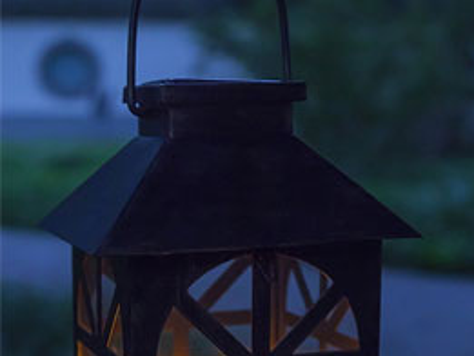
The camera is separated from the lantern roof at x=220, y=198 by 0.690 m.
